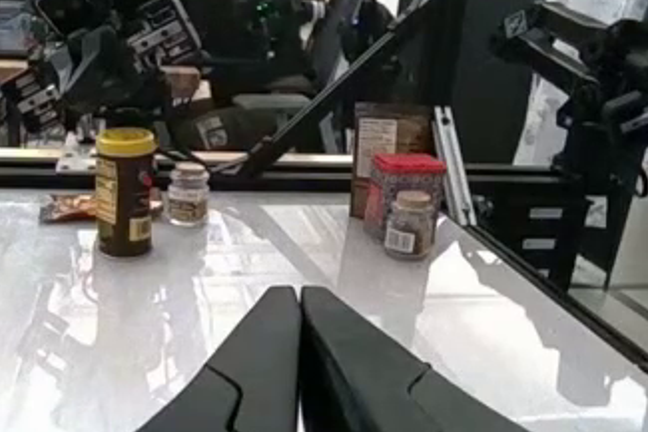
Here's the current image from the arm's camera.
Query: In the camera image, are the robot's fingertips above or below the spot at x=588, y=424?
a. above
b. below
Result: a
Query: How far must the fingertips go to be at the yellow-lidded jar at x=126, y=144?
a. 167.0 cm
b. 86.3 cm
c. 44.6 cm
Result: c
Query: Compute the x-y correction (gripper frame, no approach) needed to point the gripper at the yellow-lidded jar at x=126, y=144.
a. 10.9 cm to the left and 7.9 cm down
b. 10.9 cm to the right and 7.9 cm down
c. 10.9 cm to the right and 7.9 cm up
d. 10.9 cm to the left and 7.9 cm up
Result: a
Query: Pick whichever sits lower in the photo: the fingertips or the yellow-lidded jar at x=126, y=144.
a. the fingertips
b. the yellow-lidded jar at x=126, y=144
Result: a
